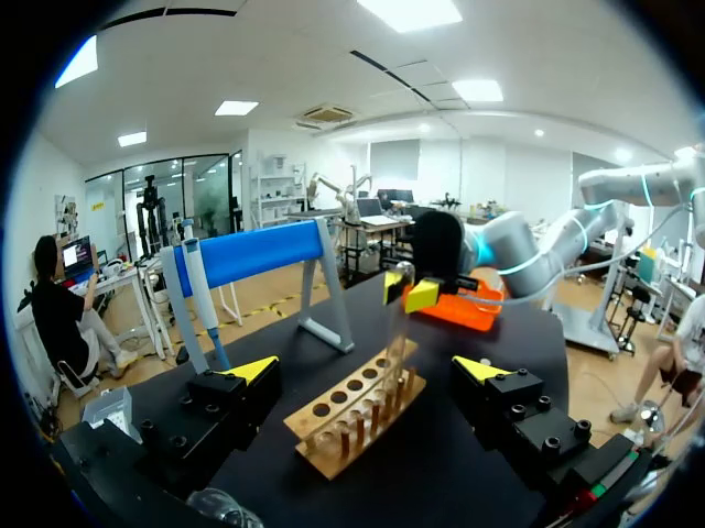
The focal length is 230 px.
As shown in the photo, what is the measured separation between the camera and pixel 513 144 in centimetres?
359.3

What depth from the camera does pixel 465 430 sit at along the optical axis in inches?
11.09

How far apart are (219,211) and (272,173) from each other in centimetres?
181.9

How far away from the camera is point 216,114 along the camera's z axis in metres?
2.523

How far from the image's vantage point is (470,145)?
4.189 m

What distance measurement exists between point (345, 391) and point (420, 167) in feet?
18.991

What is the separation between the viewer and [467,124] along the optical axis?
3386 mm

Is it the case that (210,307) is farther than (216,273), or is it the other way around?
(216,273)

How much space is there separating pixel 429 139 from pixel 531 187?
2621 millimetres

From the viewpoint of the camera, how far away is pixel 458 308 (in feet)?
1.828

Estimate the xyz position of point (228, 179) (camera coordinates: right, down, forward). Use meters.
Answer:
(-3.346, -2.364, 4.712)

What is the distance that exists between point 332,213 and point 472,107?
9.364ft

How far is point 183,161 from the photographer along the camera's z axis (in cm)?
366.8

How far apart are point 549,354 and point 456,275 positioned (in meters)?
0.404

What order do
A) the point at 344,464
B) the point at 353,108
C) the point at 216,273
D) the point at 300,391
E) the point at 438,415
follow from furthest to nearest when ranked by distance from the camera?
1. the point at 353,108
2. the point at 300,391
3. the point at 438,415
4. the point at 216,273
5. the point at 344,464

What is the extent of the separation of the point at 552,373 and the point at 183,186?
6.174 metres

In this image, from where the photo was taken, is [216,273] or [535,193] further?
[535,193]

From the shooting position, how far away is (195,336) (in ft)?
0.825

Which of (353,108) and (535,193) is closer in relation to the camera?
(353,108)

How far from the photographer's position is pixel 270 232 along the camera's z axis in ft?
1.159

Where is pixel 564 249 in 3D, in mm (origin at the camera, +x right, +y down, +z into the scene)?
(406, -54, 345)

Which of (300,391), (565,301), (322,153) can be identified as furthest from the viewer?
(322,153)

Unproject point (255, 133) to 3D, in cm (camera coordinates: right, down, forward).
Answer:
(-225.0, -292.5, 377.7)
